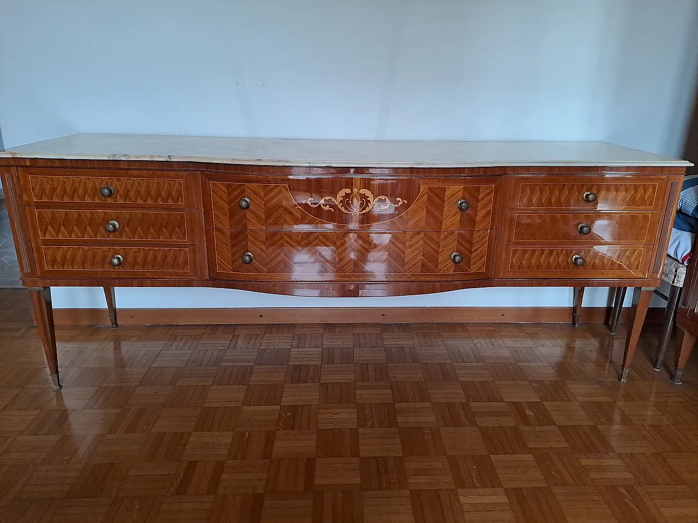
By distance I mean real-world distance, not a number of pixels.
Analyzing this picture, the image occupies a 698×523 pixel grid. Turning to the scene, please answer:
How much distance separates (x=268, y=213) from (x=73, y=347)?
127 cm

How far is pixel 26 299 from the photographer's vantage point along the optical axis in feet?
9.43

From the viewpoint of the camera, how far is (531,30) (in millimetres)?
2240

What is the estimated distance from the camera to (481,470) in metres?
1.64

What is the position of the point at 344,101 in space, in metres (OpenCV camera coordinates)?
(-0.02, -0.74, 2.29)

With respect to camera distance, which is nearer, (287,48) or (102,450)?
(102,450)

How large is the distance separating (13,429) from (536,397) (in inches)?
78.7

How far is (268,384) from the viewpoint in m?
2.09

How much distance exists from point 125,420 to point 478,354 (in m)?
1.53

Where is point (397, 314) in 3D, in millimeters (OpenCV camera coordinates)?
(251, 274, 2592)

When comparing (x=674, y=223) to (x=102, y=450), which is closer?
(x=102, y=450)

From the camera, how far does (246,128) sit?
7.57 feet

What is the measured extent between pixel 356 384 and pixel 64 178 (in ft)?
4.48

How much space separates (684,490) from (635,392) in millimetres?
545

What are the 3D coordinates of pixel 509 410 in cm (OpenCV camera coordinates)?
(63, 58, 195)

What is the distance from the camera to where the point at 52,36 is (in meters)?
2.16

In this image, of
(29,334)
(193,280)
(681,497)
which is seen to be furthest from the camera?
(29,334)

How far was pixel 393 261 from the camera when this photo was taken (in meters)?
1.92

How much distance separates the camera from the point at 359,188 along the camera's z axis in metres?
1.81

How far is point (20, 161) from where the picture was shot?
5.70 ft

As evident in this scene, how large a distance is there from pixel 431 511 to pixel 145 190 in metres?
1.44

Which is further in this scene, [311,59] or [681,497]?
[311,59]

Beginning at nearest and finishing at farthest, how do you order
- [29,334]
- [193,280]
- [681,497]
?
[681,497] → [193,280] → [29,334]
